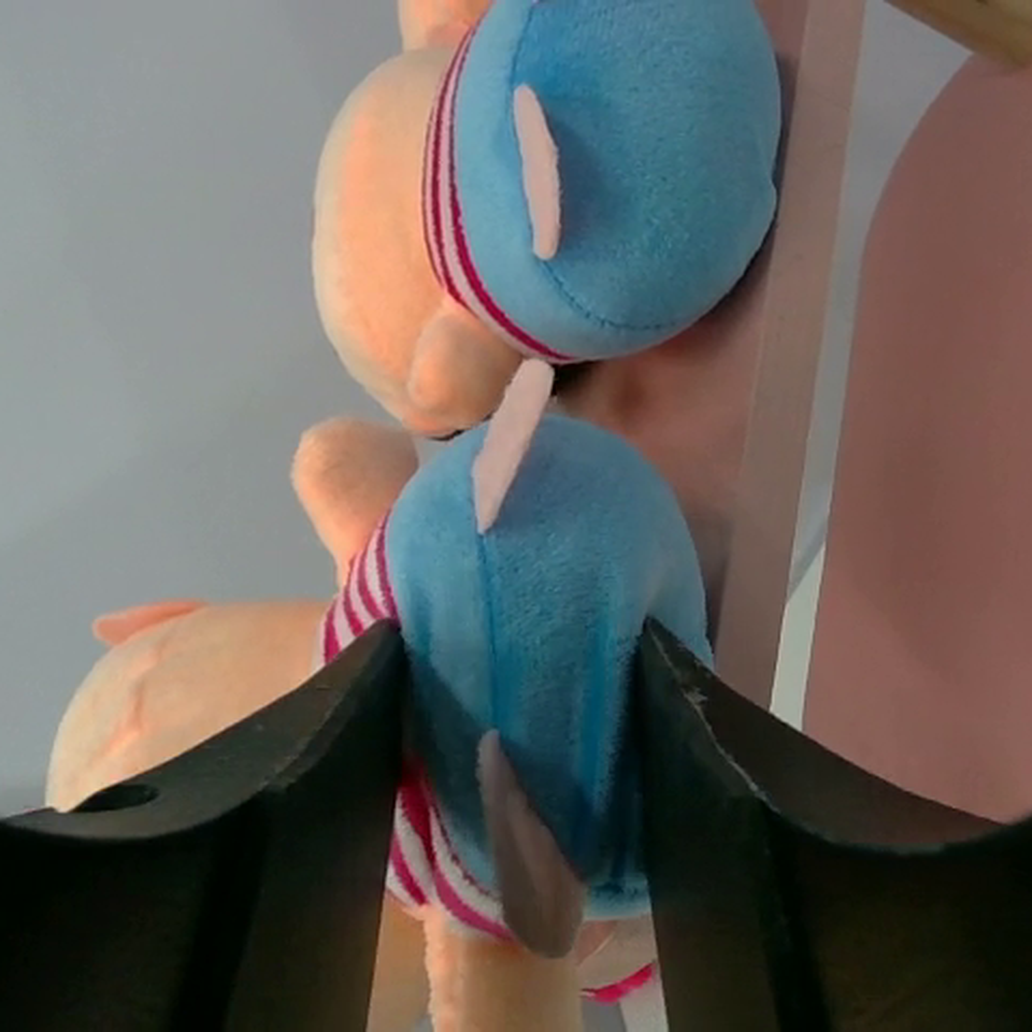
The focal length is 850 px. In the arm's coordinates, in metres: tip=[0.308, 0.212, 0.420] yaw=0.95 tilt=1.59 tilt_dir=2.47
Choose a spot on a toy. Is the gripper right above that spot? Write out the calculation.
Toy: pixel (551, 183)
Going straight down, the gripper lands at: (518, 637)
Offset right in the image: about 0.048 m
Offset up in the image: about 0.070 m
Image right, in the arm's axes = (cos(yaw), sin(yaw)) = (cos(0.95), sin(0.95)) = (0.582, 0.813)
Image up, in the arm's axes = (-sin(yaw), cos(yaw)) = (-0.813, 0.582)
Move = offset right * image right + offset up * image up = 0.048 * (0.582, 0.813) + 0.070 * (-0.813, 0.582) = (-0.029, 0.080) m
New position = tip + move = (0.308, 0.212) + (-0.029, 0.080) = (0.279, 0.292) m
Length of the move = sqrt((-0.029)^2 + 0.080^2) = 0.085 m
Lined up (within 0.02 m)? 0.085 >= 0.02, so no
